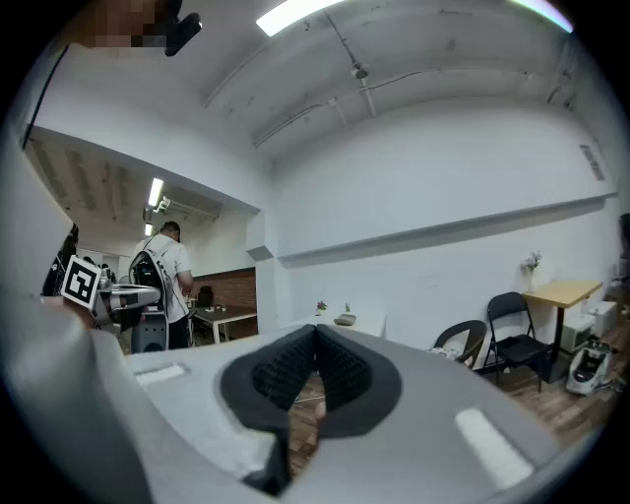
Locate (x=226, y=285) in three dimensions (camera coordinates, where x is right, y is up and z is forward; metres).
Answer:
(-1.895, -0.734, 2.819)

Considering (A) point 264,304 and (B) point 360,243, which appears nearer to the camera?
(B) point 360,243

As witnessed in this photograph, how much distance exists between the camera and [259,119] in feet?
5.453

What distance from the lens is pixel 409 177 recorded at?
47.96 inches

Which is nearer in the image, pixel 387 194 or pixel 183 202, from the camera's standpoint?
pixel 387 194

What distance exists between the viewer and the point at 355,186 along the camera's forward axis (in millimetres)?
1497

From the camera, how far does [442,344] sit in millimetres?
972

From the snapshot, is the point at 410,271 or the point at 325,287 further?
the point at 325,287

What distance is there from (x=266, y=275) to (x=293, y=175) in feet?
4.802

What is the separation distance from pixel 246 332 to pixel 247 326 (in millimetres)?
127

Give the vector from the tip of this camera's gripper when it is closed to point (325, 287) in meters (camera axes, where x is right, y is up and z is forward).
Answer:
(0.109, -0.374, 1.587)

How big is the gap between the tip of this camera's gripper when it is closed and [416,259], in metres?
1.501

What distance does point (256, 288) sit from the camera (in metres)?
2.014

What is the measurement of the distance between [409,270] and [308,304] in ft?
3.969

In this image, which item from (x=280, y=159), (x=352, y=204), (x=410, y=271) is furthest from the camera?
(x=280, y=159)

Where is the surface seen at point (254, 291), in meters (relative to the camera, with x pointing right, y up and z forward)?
(-1.047, -0.686, 2.351)

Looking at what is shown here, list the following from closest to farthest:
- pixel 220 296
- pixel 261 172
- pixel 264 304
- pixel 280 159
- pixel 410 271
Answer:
1. pixel 410 271
2. pixel 264 304
3. pixel 261 172
4. pixel 280 159
5. pixel 220 296

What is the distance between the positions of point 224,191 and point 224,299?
237.1 cm

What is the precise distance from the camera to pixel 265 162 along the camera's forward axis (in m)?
2.136

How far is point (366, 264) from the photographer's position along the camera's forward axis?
1.500 meters

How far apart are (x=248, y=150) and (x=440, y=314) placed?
3100 mm

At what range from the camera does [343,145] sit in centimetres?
165.2

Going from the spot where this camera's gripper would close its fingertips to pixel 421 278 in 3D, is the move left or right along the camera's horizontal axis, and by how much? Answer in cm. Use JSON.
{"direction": "right", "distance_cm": 99.4}

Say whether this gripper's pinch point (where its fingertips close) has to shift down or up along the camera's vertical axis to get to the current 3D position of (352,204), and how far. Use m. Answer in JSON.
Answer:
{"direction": "up", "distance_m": 0.545}

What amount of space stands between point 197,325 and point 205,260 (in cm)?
181.6

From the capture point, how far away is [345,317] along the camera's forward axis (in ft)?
3.901

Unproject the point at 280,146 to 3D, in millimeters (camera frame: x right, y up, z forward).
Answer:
(-567, 1637, 1993)
